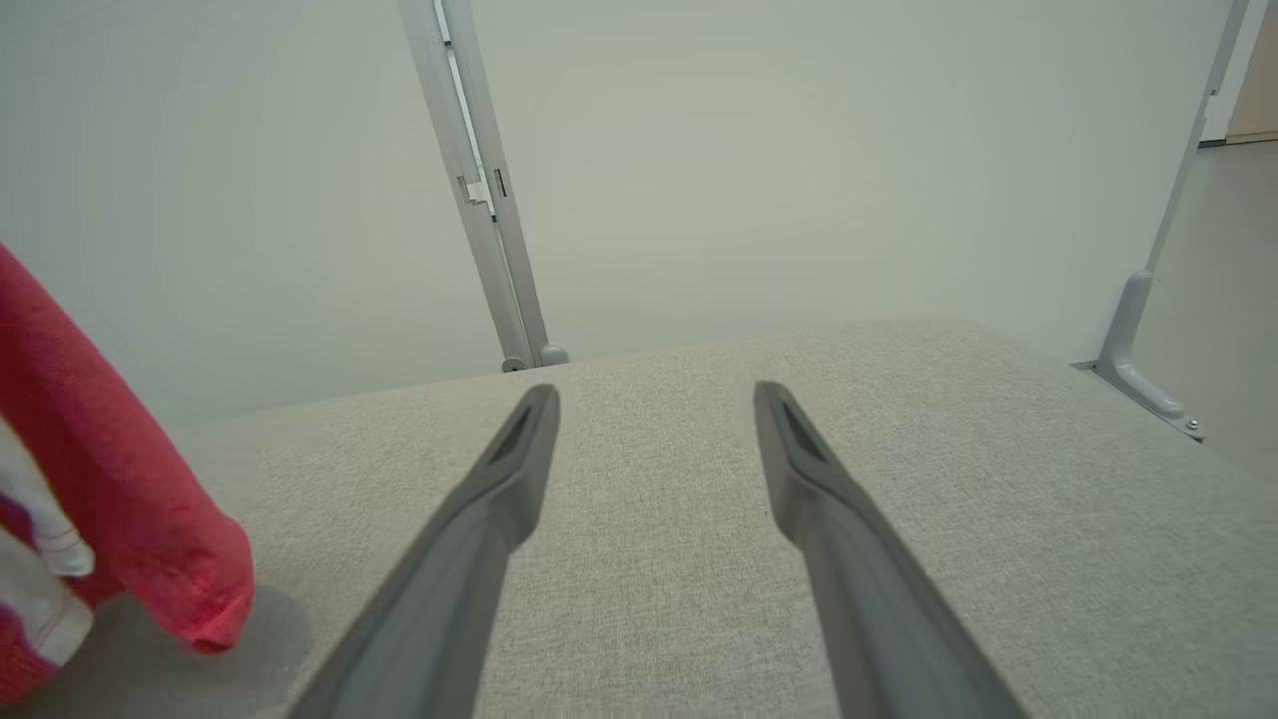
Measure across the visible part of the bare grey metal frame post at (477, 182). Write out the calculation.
Physical size ≈ 7.7 cm
Edge pixels: (452, 189), (511, 173)
Size in the image = √((511 − 452)² + (189 − 173)²) = 61 px
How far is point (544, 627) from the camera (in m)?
0.211
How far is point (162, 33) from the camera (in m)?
0.526
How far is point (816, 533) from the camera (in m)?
0.077
